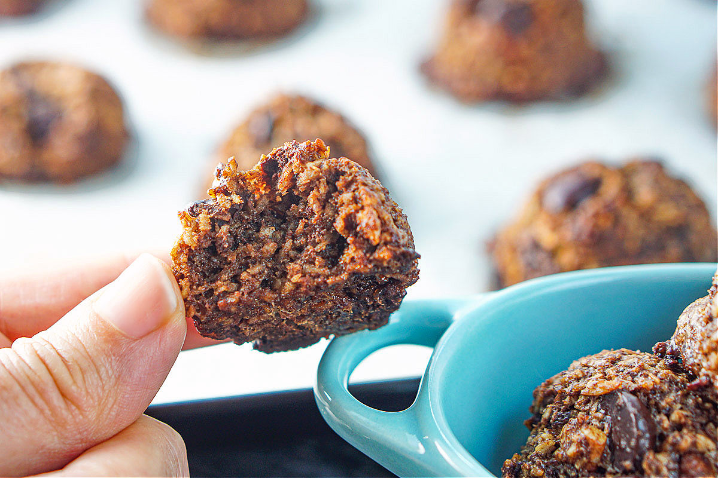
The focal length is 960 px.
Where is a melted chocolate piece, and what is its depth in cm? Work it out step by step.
Pixel: (629, 430)
Edge pixels: (624, 391), (634, 469)
Size in the image = √((634 − 624)² + (469 − 391)²) = 79 px
Real size ≈ 1.1 cm
Distance from the camera = focal length × real size / size in the image = 960 × 1.1 / 79 = 13.4 cm
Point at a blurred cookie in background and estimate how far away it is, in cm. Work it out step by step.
Pixel: (291, 128)
Edge pixels: (227, 138), (358, 131)
Size in the image = √((358 − 227)² + (138 − 131)²) = 131 px
Real size ≈ 3.8 cm
Distance from the camera = focal length × real size / size in the image = 960 × 3.8 / 131 = 27.8 cm
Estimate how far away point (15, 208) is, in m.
0.306
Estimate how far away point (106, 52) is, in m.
0.382
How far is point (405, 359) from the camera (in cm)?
26.5
